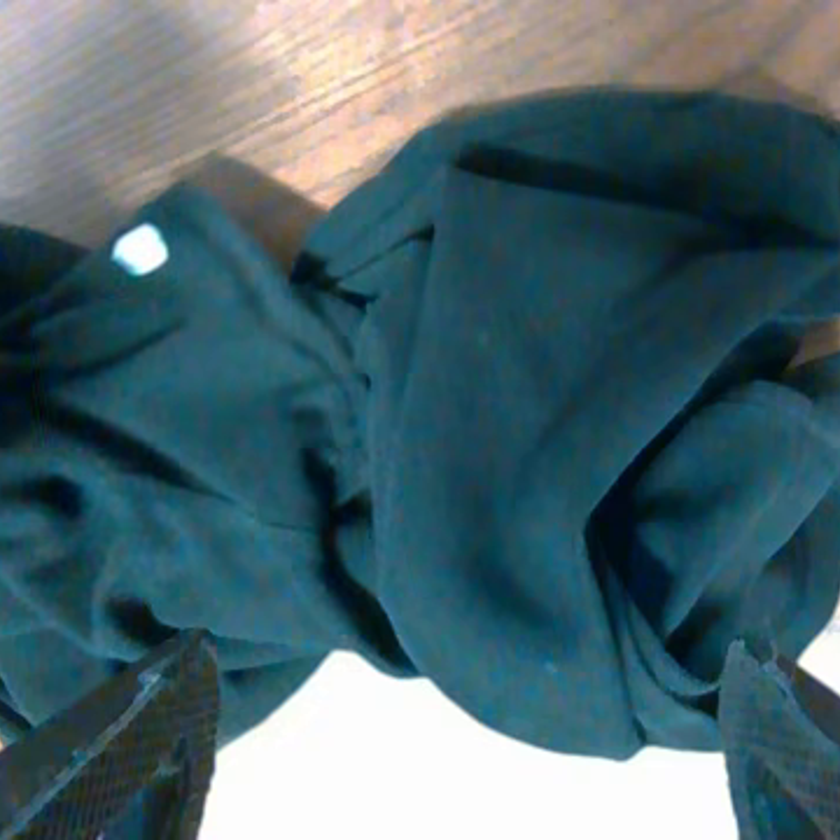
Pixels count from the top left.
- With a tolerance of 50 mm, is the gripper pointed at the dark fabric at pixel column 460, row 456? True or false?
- true
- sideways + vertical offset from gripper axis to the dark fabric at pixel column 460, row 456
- left by 4 mm / down by 32 mm
